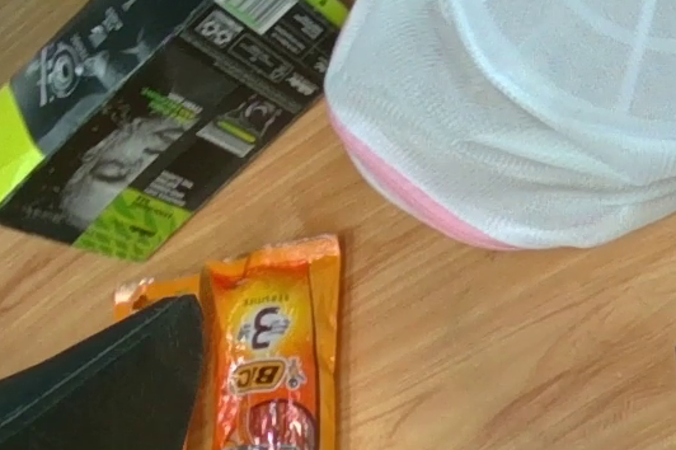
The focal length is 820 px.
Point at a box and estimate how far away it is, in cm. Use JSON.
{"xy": [174, 78], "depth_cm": 35.8}
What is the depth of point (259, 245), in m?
0.42
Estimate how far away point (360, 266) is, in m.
0.39
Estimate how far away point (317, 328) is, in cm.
37.4
